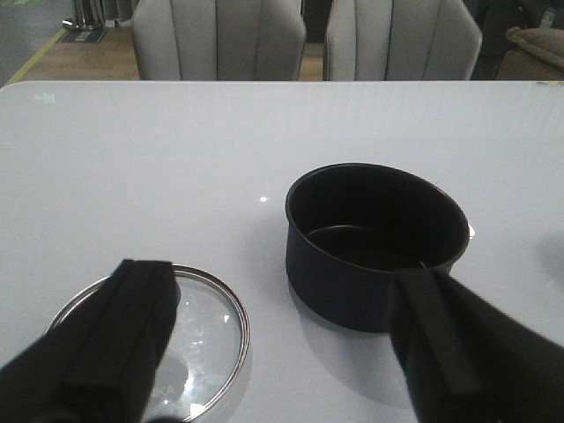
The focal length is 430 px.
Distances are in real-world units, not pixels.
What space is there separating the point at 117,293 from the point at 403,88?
890mm

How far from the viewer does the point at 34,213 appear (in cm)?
50.7

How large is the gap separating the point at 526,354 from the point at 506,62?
2.010m

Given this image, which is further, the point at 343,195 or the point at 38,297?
the point at 343,195

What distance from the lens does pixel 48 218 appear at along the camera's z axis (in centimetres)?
50.1

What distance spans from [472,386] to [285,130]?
2.161 feet

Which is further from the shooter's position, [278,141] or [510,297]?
[278,141]

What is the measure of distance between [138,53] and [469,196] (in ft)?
3.108

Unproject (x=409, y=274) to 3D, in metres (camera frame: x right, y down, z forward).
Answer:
(0.031, 0.020, 0.107)

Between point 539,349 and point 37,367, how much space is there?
0.087 meters

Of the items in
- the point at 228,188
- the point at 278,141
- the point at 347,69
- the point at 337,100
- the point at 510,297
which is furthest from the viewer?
the point at 347,69

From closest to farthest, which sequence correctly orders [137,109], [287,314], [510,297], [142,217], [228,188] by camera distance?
1. [287,314]
2. [510,297]
3. [142,217]
4. [228,188]
5. [137,109]

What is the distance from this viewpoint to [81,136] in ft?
2.160

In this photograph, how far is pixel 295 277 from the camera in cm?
41.7

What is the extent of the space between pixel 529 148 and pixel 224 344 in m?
0.610

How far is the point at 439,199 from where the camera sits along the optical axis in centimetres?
43.2

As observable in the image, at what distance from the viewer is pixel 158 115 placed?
28.73 inches

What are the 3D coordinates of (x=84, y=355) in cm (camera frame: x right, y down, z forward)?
(-3.6, 3.0, 7.9)

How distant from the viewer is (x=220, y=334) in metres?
0.387

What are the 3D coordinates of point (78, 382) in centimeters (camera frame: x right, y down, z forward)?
(-3.4, 3.2, 7.3)

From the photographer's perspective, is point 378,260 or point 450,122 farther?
point 450,122

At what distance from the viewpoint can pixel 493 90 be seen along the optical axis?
0.929 meters

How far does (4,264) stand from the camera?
439 millimetres
